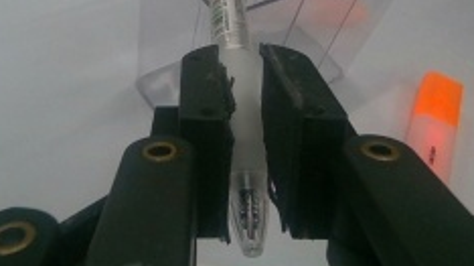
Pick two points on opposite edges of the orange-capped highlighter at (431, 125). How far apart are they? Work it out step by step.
Actual span ≈ 2.6 cm
Edges: (410, 122), (456, 129)
Apparent span = √((456 - 410)² + (129 - 122)²) = 47 px
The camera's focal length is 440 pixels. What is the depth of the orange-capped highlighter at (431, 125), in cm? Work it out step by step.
Distance from the camera = focal length × actual span / apparent span = 440 × 2.6 / 47 = 24.3 cm
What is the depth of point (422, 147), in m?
0.242
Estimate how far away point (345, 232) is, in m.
0.075
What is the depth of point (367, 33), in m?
0.251
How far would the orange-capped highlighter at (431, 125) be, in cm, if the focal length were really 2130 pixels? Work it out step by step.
Distance from the camera = focal length × actual span / apparent span = 2130 × 2.6 / 47 = 117.8 cm
